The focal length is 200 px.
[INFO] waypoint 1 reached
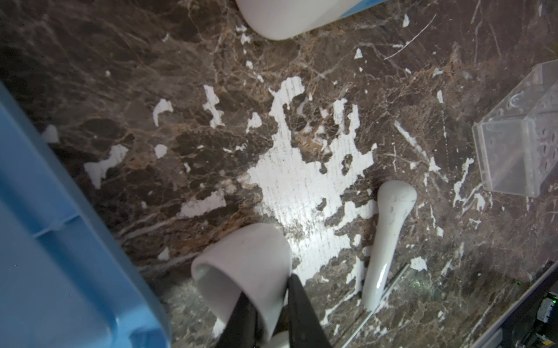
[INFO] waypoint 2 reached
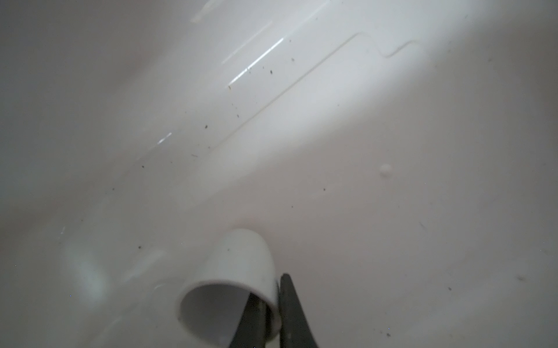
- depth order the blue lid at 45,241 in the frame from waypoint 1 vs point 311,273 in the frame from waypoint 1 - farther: point 311,273 in the frame from waypoint 1
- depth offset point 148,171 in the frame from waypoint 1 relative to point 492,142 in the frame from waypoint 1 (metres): -0.088
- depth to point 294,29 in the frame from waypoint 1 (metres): 0.097
